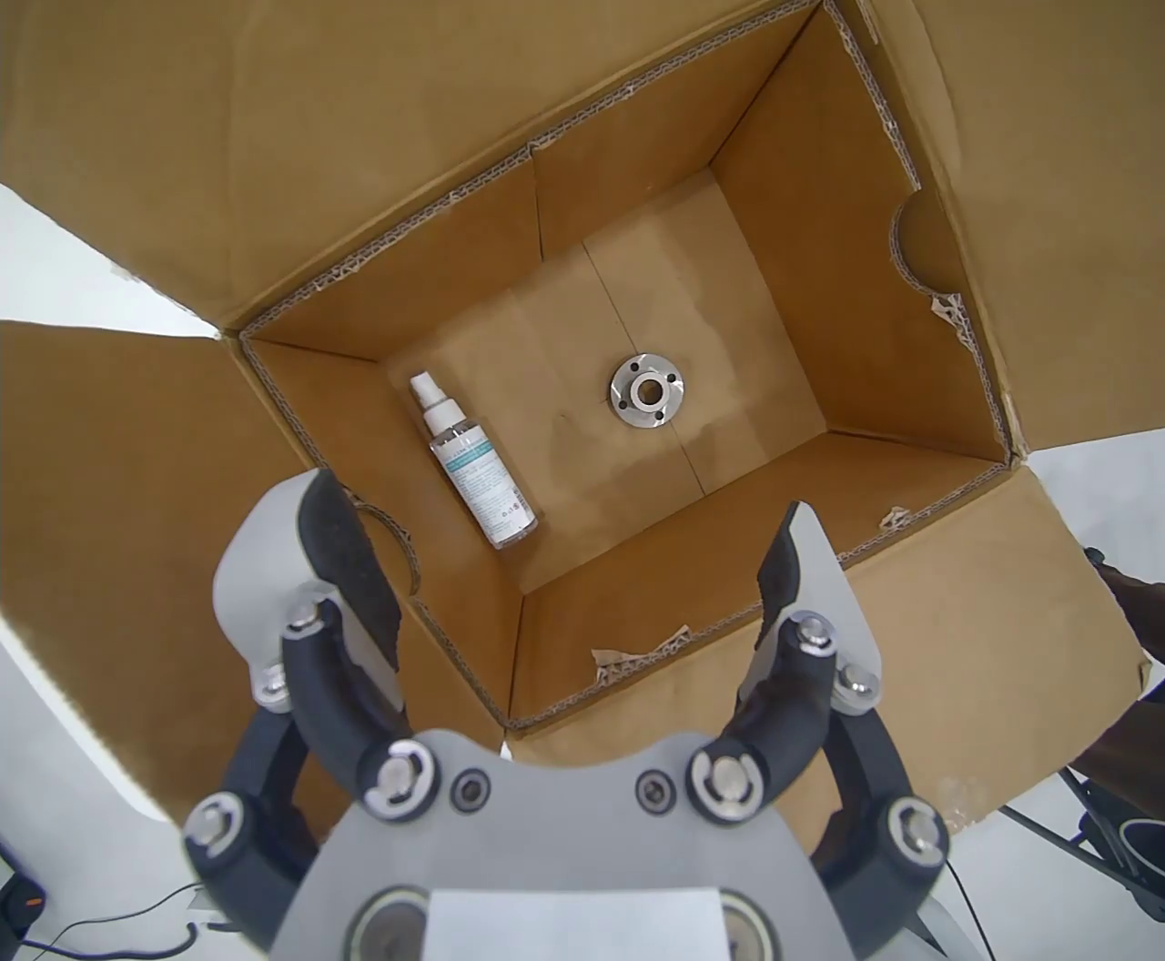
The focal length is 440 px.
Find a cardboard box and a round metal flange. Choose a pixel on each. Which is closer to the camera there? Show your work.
Cardboard box: pixel (884, 228), depth ≈ 19.3 cm
Round metal flange: pixel (644, 385), depth ≈ 29.4 cm
Comparison: 19.3 < 29.4
Answer: cardboard box
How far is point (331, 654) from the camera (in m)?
0.072
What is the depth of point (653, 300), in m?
0.288
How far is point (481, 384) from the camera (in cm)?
28.7
